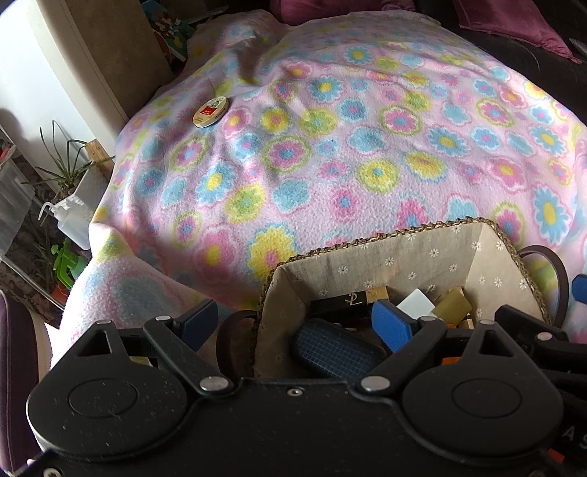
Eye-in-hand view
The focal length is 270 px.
(1) I need to know which of the spot at (509,150) and the spot at (506,218) is farther from the camera.
1. the spot at (509,150) 2. the spot at (506,218)
Solution: 1
(2) Which is more close to camera, the spot at (456,279) or the spot at (256,175)?
1. the spot at (456,279) 2. the spot at (256,175)
Solution: 1
(3) Work out how far the spot at (456,279) is from the spot at (317,100).
1. 0.76 m 2. 0.35 m
Solution: 2
(4) How far into the scene is the spot at (305,468), counting from the camera?
1. 0.14 m 2. 0.04 m 3. 0.06 m 4. 0.09 m
Solution: 2
(5) Can you tell how far the spot at (390,167) is from the camera?
1. 0.52 m 2. 0.30 m
Solution: 2
(6) Give me the depth of the spot at (317,100).
1. 0.12 m 2. 0.18 m 3. 0.28 m 4. 0.42 m
Solution: 4
